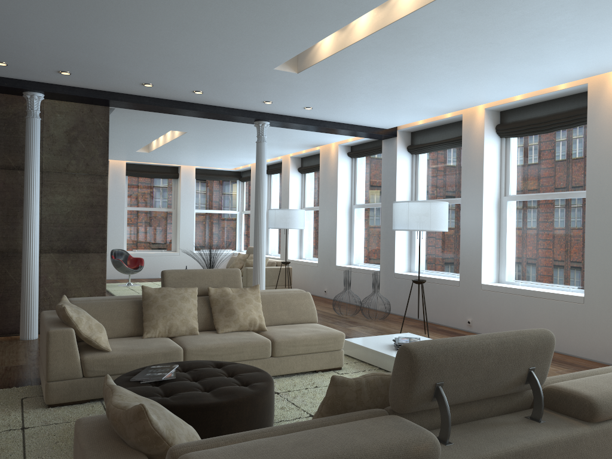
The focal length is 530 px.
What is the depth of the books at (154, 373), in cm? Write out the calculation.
Edges: (130, 379), (175, 373)
Real size: about 30.4 cm
Size in pixels = sqrt((175 - 130)^2 + (379 - 373)^2) = 45 px
Distance from the camera = focal length * real size / size in pixels = 530 * 30.4 / 45 = 358.0 cm
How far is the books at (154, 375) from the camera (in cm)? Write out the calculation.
Edges: (136, 376), (175, 371)
Real size: about 26.6 cm
Size in pixels = sqrt((175 - 136)^2 + (376 - 371)^2) = 39 px
Distance from the camera = focal length * real size / size in pixels = 530 * 26.6 / 39 = 361.5 cm
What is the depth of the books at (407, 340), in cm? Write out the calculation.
Edges: (395, 340), (420, 340)
Real size: about 25.1 cm
Size in pixels = 420 - 395 = 25 px
Distance from the camera = focal length * real size / size in pixels = 530 * 25.1 / 25 = 532.1 cm
